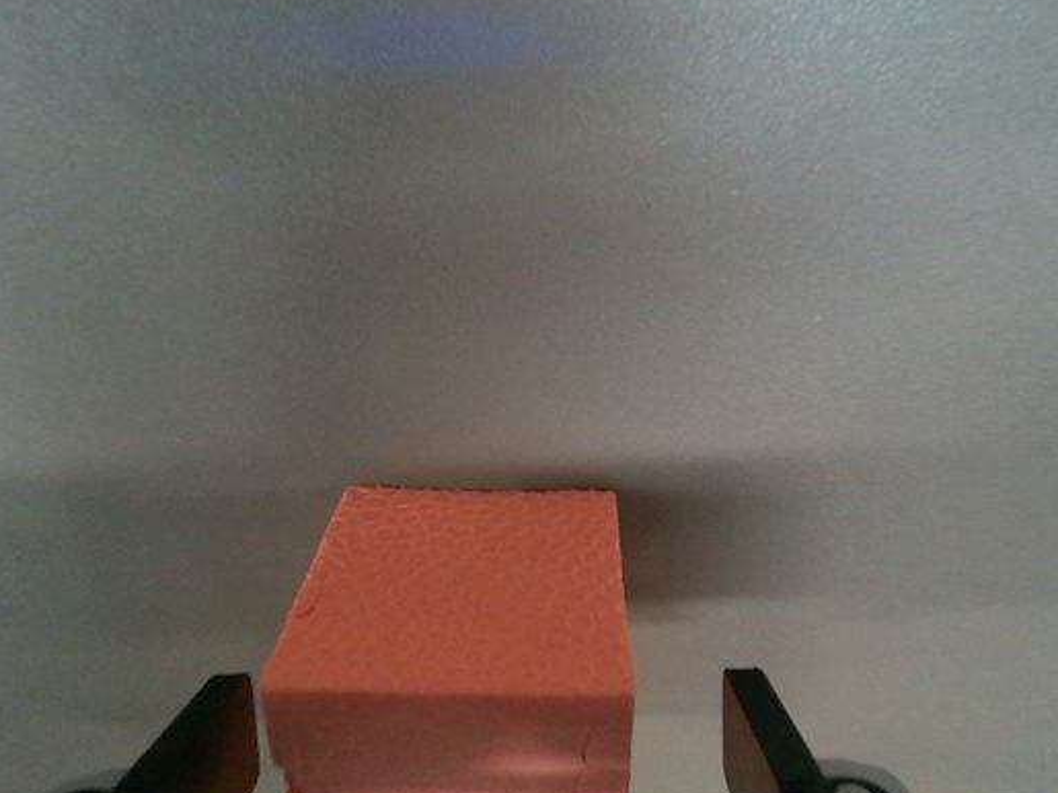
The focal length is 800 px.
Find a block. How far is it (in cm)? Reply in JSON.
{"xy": [448, 683], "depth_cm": 12.2}
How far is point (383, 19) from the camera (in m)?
0.134
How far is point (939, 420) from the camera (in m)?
0.162
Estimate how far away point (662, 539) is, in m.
0.177
